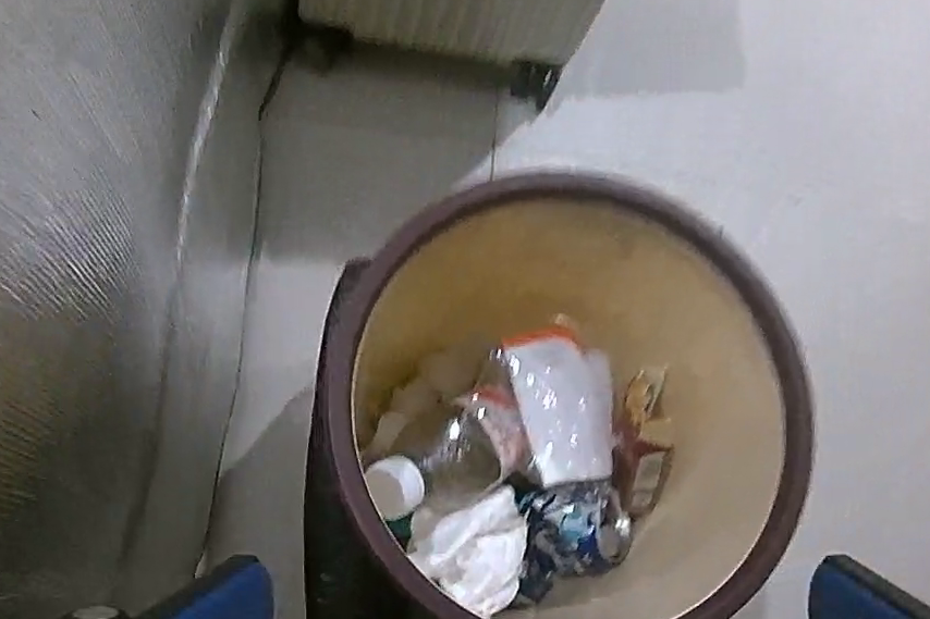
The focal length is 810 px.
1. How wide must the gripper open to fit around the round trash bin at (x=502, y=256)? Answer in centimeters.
24.8
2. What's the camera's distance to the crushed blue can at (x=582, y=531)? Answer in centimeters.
51.6
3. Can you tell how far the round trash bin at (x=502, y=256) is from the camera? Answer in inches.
18.0
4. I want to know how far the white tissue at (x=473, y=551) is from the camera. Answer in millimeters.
485
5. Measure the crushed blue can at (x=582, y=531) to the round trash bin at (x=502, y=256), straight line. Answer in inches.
7.3
